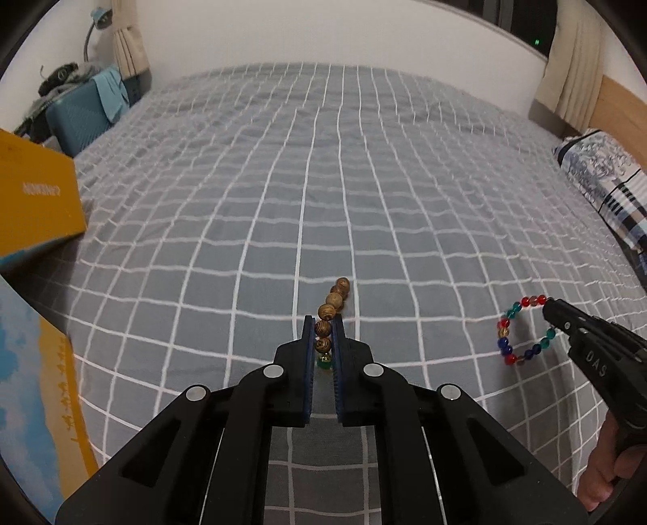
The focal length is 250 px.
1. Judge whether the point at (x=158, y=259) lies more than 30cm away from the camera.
no
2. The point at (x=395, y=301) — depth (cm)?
Somewhere near 19.8cm.
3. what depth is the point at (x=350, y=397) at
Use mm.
Estimated at 67mm.
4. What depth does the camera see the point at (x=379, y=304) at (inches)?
It's about 7.7in away.
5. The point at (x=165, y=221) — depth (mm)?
Maybe 251mm.
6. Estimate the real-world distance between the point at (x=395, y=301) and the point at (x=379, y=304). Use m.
My estimate is 0.014m.
